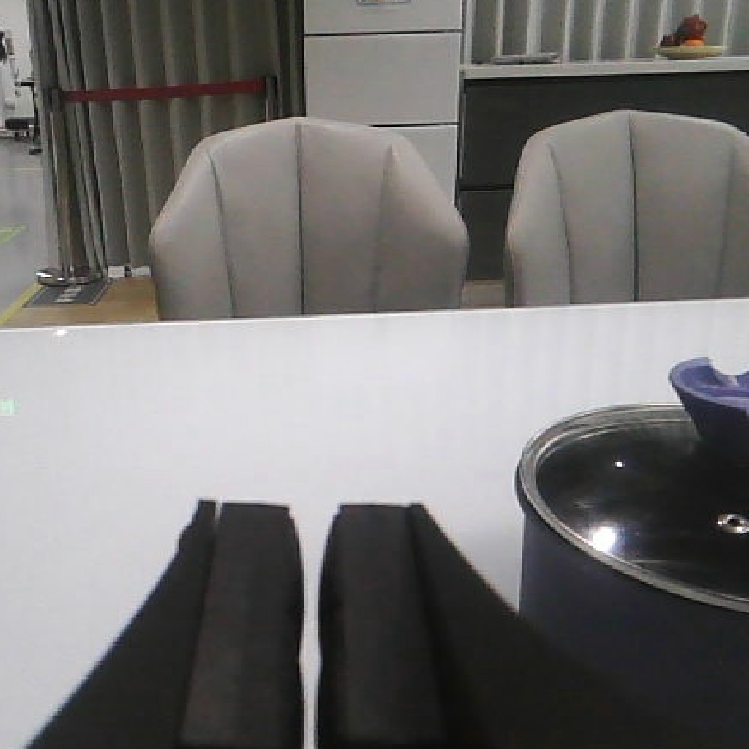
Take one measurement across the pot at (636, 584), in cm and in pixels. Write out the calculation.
Real size ≈ 13.9 cm
Edge pixels: (688, 361), (688, 722)
Apparent size = 722 - 361 = 361 px
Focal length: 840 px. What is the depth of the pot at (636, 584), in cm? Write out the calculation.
Distance = focal length * real size / apparent size = 840 * 13.9 / 361 = 32.3 cm
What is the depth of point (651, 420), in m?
0.420
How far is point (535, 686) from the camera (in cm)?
7.6
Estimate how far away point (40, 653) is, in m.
0.407
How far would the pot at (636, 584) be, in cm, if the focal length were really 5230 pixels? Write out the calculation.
Distance = focal length * real size / apparent size = 5230 * 13.9 / 361 = 201.4 cm
